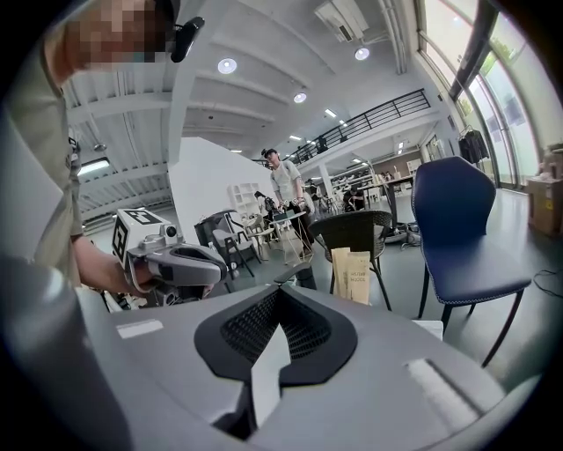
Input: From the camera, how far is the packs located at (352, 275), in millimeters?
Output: 262 millimeters, roughly.
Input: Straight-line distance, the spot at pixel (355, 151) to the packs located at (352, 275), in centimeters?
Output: Around 655.8 centimeters.
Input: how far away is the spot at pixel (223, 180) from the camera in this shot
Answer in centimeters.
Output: I'd estimate 347.4 centimeters.
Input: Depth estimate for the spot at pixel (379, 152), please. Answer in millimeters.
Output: The depth is 5564 millimeters.
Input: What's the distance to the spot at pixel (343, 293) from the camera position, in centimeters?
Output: 26.2 centimeters, roughly.
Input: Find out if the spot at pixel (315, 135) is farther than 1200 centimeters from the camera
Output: no
